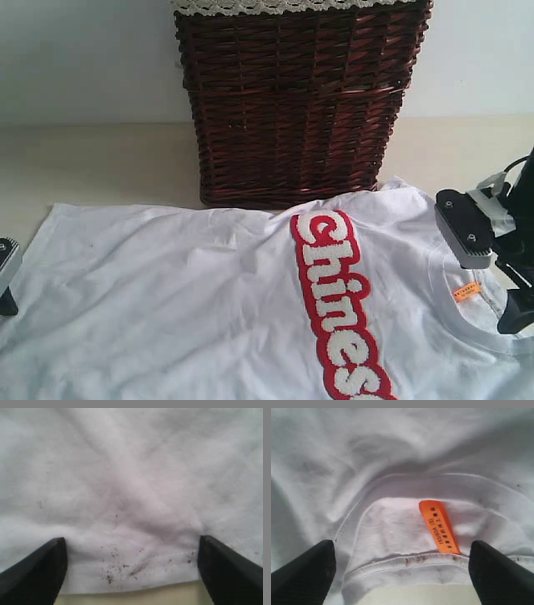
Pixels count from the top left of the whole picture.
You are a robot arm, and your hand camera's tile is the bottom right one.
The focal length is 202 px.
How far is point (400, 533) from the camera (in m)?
0.159
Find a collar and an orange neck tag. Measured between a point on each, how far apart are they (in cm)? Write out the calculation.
Collar: at (394, 478), depth: about 14.5 cm
Orange neck tag: at (438, 525), depth: about 14.7 cm
Offset in the image plane: about 4.7 cm
Depth offset = 14.7 - 14.5 = 0.2 cm
Total distance = sqrt(offset in the image plane^2 + depth offset^2) = sqrt(4.7^2 + 0.2^2) = 4.7 cm
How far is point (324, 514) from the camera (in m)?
0.156
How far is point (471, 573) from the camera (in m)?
0.117
